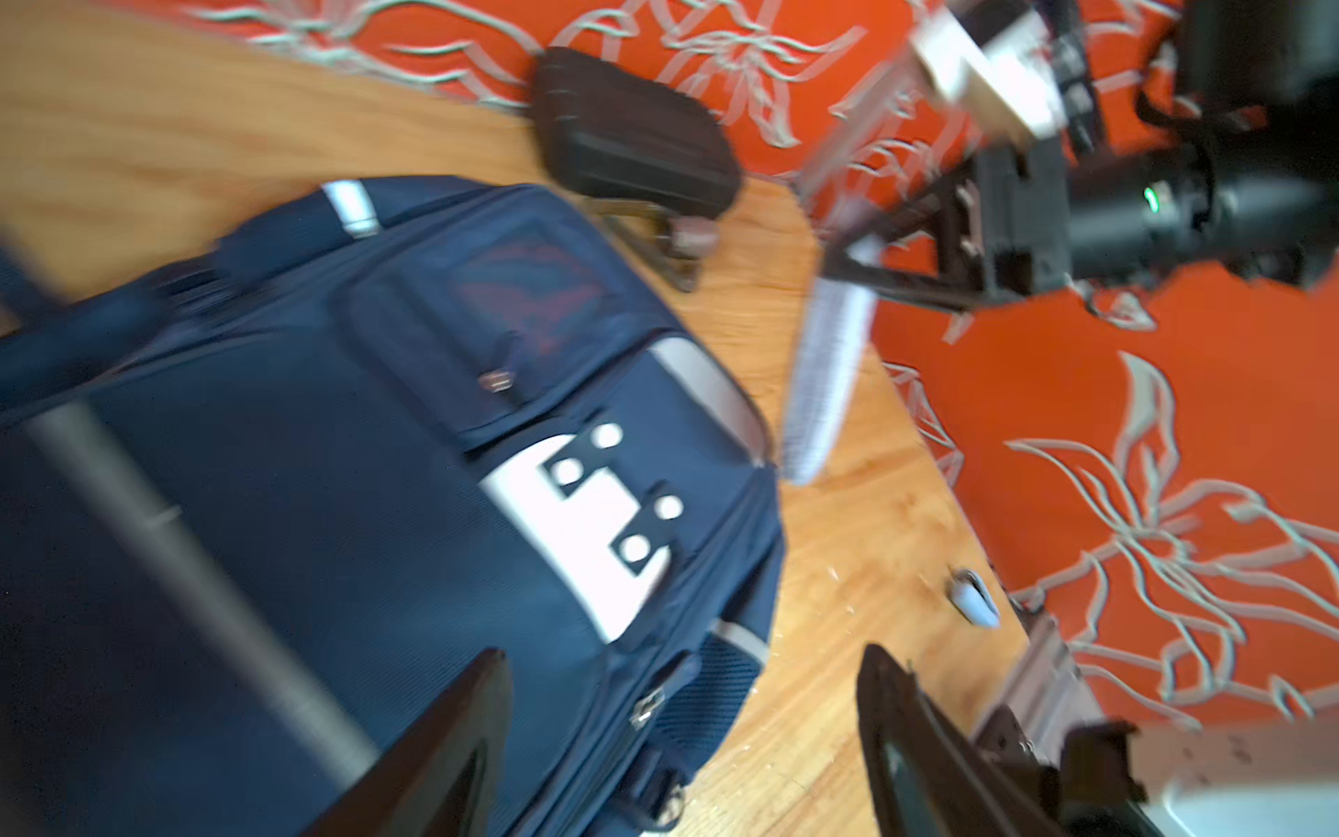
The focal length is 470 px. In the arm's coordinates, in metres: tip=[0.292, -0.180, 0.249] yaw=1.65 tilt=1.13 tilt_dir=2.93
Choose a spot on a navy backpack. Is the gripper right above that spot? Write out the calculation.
Navy backpack: pixel (392, 553)
Going straight down, the gripper lands at: (488, 707)
Gap right in the picture ~ -0.054 m
Gap up in the picture ~ 0.056 m
Picture right, in the arm's axes = (cos(yaw), sin(yaw)) = (cos(1.65), sin(1.65)) = (-0.079, 0.997)
Picture up, in the arm's axes = (-sin(yaw), cos(yaw)) = (-0.997, -0.079)
Move = gap right * picture right + gap up * picture up = -0.054 * (-0.079, 0.997) + 0.056 * (-0.997, -0.079) = (-0.052, -0.058) m
Target = tip + move = (0.292, -0.180) + (-0.052, -0.058) = (0.240, -0.238) m
Distance to move = sqrt((-0.052)**2 + (-0.058)**2) = 0.078 m
Lined up (within 0.02 m)? 0.078 >= 0.02, so no
